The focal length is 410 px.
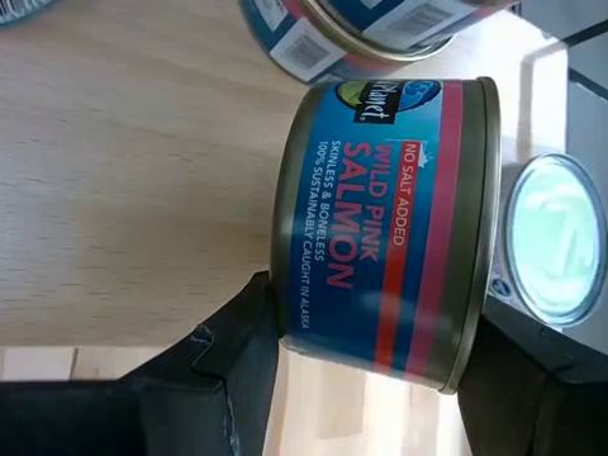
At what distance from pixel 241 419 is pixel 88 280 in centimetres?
9.4

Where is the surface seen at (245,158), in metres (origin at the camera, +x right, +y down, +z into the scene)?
(-0.023, -0.027, 0.163)

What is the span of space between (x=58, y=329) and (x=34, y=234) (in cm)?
3.1

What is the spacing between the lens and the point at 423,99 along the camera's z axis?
90 millimetres

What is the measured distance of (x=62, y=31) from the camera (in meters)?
0.137

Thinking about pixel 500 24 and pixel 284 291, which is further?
pixel 500 24

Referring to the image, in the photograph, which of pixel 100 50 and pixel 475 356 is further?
pixel 100 50

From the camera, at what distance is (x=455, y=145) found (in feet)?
0.266

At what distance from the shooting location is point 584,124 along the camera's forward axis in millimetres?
1998

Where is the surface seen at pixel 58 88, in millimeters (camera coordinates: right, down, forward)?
(-79, -45, 137)

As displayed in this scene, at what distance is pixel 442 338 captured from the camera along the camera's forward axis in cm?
8.3

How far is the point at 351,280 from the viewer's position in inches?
3.34

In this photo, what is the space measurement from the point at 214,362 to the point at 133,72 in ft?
0.399

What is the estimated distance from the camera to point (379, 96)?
9.3 centimetres

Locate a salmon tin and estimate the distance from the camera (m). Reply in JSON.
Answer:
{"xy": [392, 224], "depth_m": 0.081}

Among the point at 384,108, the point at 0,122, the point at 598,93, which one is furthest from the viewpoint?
the point at 598,93

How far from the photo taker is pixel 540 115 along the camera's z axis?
0.252 m

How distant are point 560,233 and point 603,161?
7.739 feet
